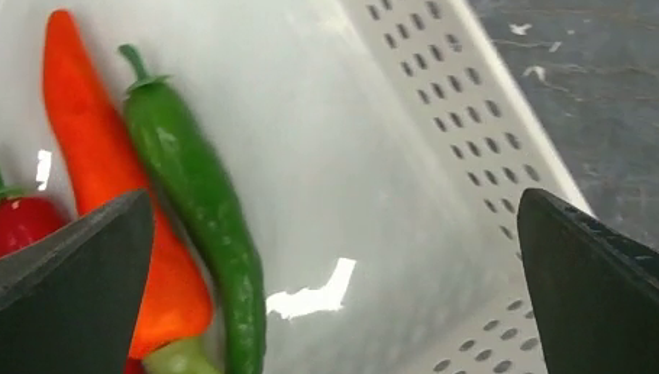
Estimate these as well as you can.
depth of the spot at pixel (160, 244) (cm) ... 24.5
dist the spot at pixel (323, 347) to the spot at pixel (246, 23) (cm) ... 15.2
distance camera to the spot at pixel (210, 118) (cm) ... 28.2
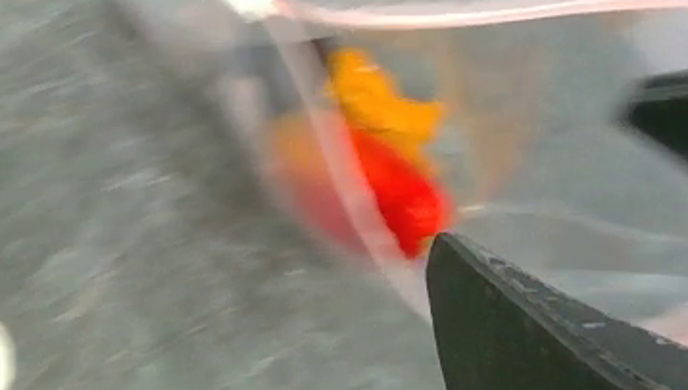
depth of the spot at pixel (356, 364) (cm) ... 44.4
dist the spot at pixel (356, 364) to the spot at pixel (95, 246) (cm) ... 15.0
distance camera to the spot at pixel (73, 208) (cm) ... 38.7
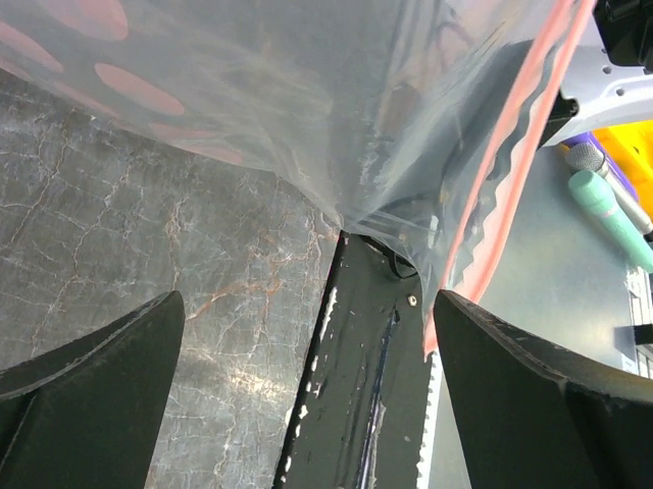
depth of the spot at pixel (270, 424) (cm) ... 27.9
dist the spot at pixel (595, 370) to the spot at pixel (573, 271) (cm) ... 57.5
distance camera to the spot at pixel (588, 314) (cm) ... 57.6
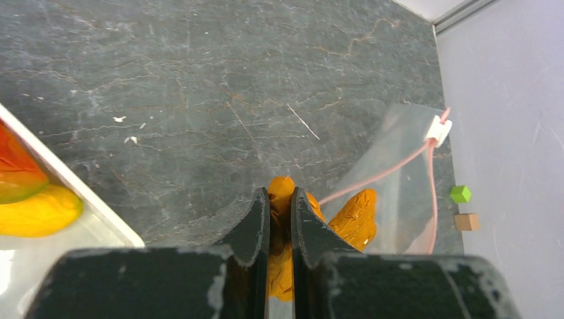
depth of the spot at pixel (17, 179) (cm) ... 18.5
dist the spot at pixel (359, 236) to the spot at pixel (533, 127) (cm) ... 52.6
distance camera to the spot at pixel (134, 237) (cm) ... 20.9
